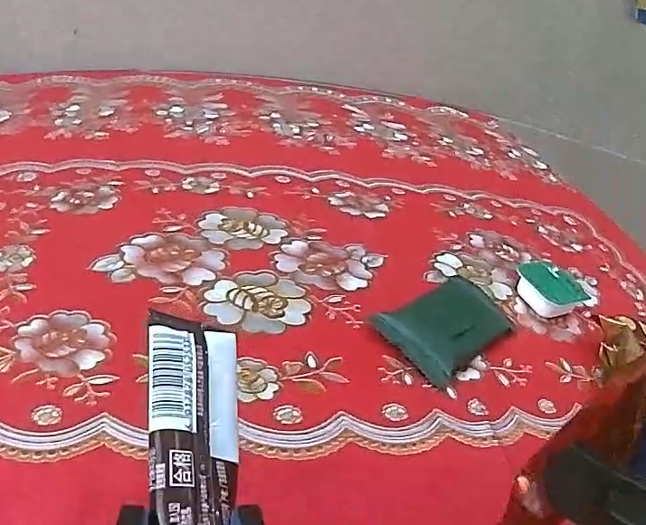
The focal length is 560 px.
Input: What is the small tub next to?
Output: The dark green packet
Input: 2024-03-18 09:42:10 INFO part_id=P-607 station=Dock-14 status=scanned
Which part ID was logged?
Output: The logged part ID is P-607.
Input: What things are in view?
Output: A brown packet with a barcode, a dark green packet, a small green-and-white tub, a shiny red and gold wrapper, and a red floral tablecloth.
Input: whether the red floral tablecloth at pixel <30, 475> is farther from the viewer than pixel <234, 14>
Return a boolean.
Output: false
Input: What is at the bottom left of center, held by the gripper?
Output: A brown wrapper with a barcode
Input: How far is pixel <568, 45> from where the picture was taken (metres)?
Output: 0.791 m
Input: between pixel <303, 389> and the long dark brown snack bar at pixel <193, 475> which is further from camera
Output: pixel <303, 389>
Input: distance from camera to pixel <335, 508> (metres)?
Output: 0.195 m
